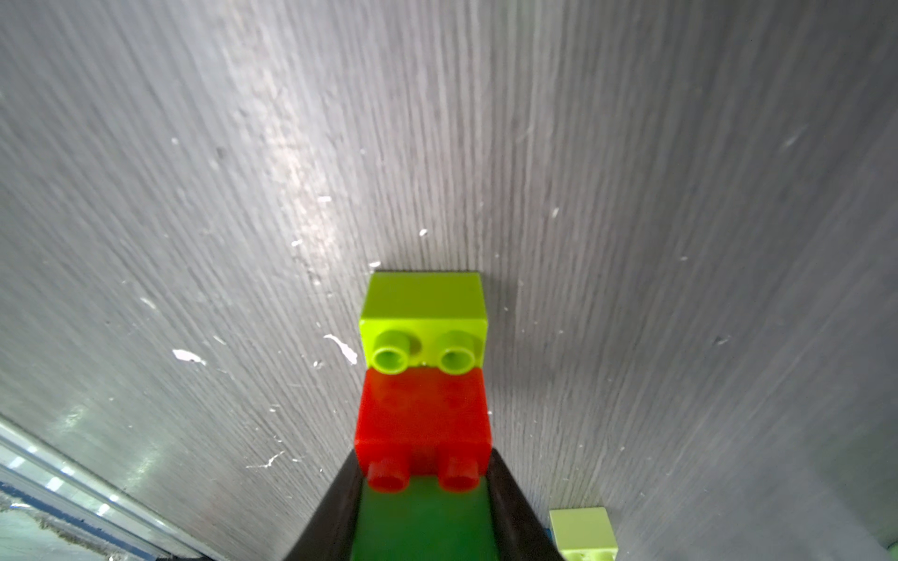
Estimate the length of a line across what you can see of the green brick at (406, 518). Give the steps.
Physical span ≈ 3.0 cm
Opposite edges: (357, 518), (491, 518)
Span in pixels = 491 − 357 = 134 px
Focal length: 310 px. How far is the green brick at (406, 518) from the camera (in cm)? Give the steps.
Distance from the camera = focal length × physical span ÷ span in pixels = 310 × 3.0 ÷ 134 = 6.9 cm
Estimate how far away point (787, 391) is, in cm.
11.7
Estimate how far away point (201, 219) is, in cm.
8.4
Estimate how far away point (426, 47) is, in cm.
6.0
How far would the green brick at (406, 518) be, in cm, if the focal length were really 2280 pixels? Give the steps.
Distance from the camera = focal length × physical span ÷ span in pixels = 2280 × 3.0 ÷ 134 = 51.0 cm
